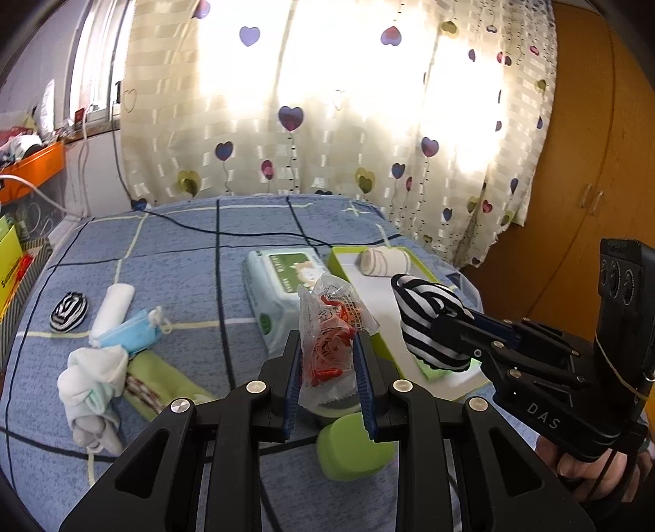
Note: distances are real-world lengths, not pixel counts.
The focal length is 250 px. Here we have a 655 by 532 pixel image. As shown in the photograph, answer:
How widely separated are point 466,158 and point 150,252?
0.90m

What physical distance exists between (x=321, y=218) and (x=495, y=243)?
31.71 inches

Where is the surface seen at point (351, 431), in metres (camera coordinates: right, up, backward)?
(0.018, -0.114, -0.156)

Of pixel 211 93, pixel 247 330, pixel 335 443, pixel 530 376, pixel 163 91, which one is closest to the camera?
pixel 530 376

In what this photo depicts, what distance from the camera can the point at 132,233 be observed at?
37.6 cm

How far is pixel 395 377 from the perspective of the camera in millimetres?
84

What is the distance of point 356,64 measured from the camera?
0.44 m

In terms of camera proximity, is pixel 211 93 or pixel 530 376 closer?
pixel 530 376

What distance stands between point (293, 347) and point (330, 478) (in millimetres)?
148

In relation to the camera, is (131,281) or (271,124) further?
(271,124)

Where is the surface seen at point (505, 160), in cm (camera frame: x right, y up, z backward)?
(65.0, 41.2, -66.7)

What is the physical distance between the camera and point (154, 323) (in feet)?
0.63

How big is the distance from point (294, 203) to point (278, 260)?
31.7 cm

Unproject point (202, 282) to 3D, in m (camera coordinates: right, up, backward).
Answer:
(-0.174, -0.011, -0.324)

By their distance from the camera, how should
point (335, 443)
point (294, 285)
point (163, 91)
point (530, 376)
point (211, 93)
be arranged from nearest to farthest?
1. point (530, 376)
2. point (335, 443)
3. point (294, 285)
4. point (163, 91)
5. point (211, 93)

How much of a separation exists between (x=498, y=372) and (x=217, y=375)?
0.794ft

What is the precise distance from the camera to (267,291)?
25.4 cm

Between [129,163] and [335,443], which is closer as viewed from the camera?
[335,443]

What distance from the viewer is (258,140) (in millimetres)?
499

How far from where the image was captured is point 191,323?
266 millimetres

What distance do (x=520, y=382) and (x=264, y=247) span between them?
1.310 ft

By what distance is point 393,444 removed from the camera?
150 mm

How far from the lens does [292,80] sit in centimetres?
45.2
